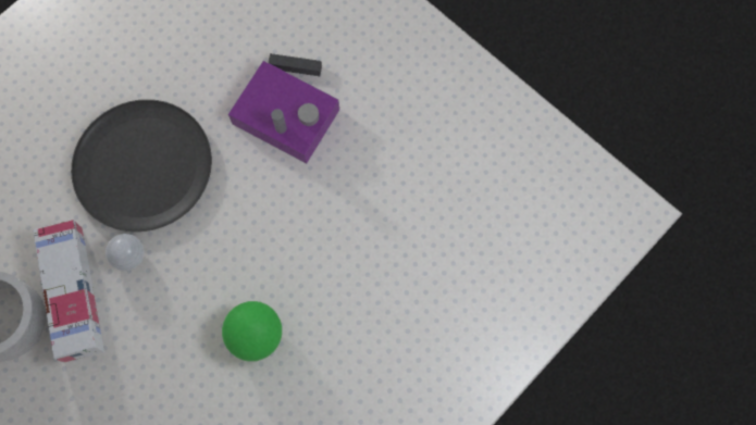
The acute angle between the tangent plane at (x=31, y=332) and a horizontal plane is 89°.
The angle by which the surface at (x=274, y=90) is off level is 0°.
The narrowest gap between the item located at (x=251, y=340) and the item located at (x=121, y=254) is 0.124 meters.
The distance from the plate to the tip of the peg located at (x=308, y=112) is 0.012 meters.
